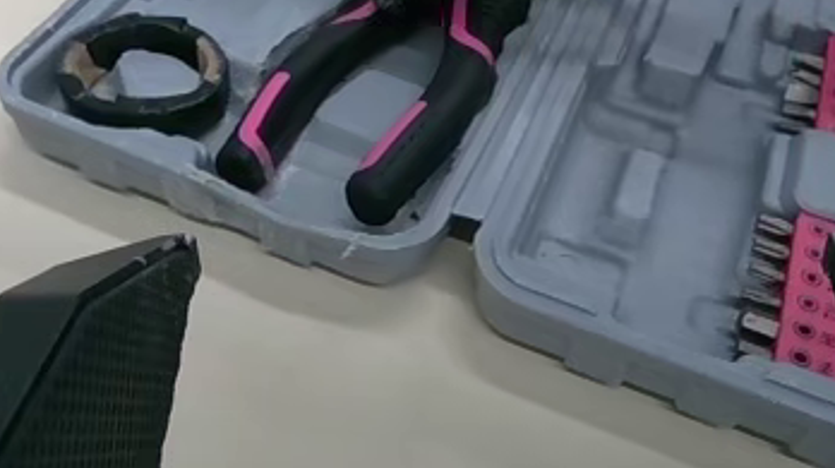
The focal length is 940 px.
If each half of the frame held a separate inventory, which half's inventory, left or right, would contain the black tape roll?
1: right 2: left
2
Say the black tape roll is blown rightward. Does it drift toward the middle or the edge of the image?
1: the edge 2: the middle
2
